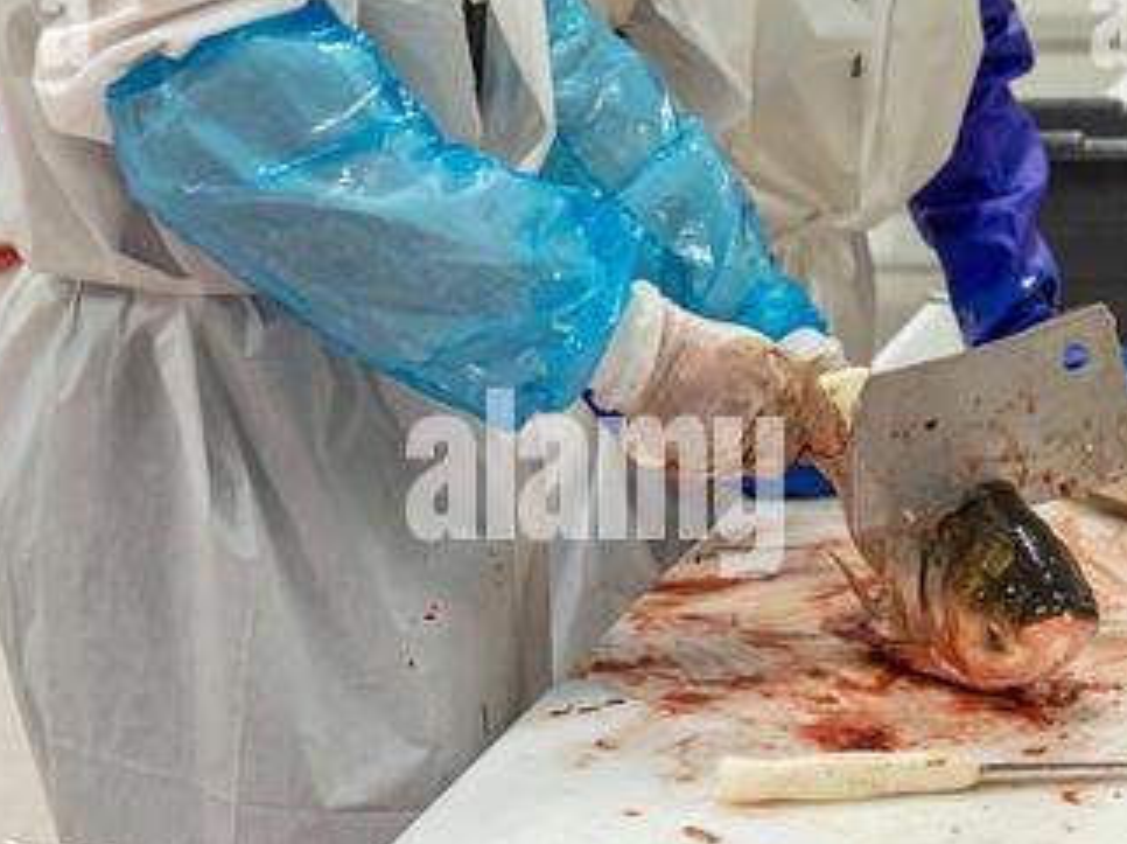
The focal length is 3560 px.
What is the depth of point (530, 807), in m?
1.813
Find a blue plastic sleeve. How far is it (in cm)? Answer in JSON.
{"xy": [376, 218], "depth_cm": 178.5}
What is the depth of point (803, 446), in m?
1.973
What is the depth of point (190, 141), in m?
1.785
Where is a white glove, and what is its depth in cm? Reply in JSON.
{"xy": [715, 393], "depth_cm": 192.5}
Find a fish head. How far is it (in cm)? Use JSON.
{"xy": [1006, 593], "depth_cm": 190.7}
